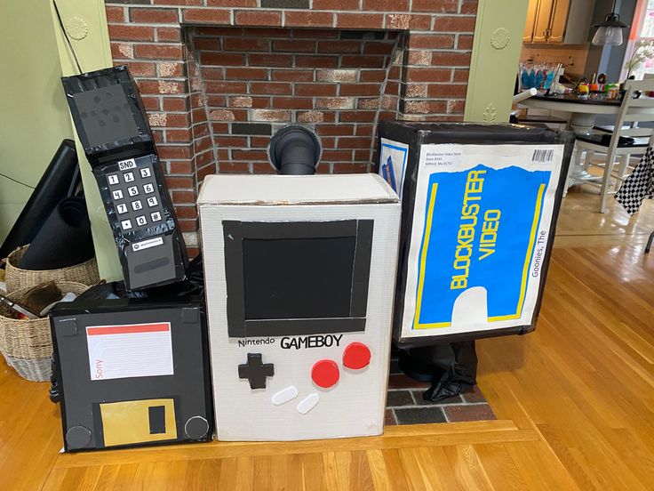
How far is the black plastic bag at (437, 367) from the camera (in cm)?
182.2
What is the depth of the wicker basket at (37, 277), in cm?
205.5
